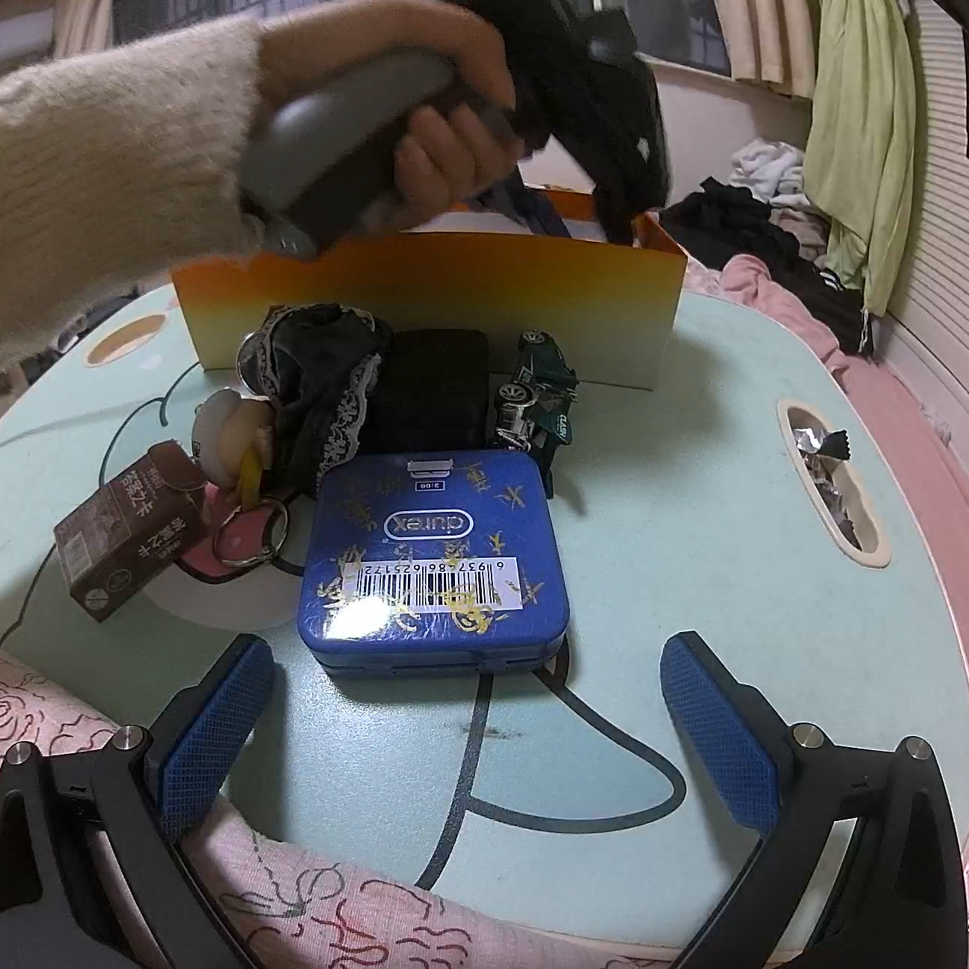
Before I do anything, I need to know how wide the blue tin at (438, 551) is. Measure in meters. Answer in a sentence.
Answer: For the blue tin at (438, 551), the width is 0.063m.
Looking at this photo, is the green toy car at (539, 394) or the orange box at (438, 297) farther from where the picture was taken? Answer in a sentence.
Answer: Of the two, the green toy car at (539, 394) and the orange box at (438, 297), the farther is the orange box.
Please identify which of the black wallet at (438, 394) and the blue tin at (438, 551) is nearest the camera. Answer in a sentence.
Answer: Comparing the black wallet at (438, 394) with the blue tin at (438, 551), the nearer to the camera is the blue tin.
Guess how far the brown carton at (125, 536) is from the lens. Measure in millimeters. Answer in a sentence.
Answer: Looking through the camera, the brown carton at (125, 536) is about 118mm away.
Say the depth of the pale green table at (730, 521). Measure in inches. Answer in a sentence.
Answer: Looking through the camera, the pale green table at (730, 521) is about 5.6in away.
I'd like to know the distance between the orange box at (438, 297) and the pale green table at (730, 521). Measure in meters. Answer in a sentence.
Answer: The direct distance between the orange box at (438, 297) and the pale green table at (730, 521) works out to 0.144m.
